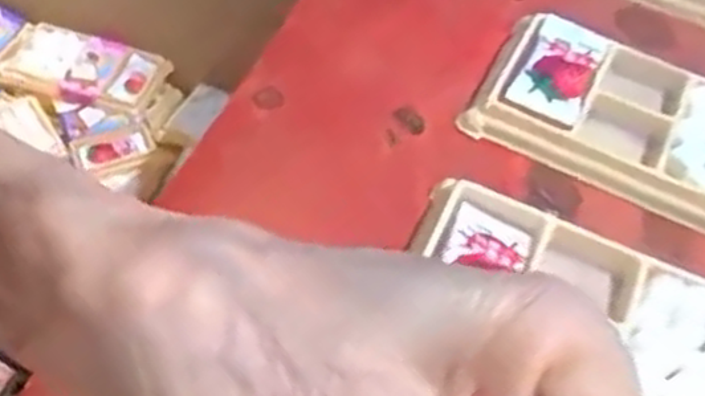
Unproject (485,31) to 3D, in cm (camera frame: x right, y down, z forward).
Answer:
(5.9, -7.5, 40.9)

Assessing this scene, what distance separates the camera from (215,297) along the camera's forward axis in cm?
12.9

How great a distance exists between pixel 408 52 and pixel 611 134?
0.092 m

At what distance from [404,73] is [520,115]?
55 mm

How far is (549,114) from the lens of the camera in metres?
0.357

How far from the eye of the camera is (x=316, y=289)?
133 millimetres

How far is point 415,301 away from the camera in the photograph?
0.445 ft

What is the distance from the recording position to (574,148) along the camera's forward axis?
352mm

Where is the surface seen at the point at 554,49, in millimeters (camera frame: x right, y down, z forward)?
(83, -61, 378)

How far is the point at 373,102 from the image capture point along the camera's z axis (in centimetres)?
36.9

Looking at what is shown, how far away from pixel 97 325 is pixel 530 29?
296 mm

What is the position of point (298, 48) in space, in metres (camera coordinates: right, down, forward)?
(-0.024, -0.065, 0.385)

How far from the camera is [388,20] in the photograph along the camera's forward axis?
16.00 inches

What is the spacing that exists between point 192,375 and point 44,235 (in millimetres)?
40

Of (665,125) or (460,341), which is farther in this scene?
(665,125)

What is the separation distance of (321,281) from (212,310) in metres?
0.017

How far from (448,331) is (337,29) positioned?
276 millimetres

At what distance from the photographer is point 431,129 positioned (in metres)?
0.361

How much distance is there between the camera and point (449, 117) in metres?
0.363
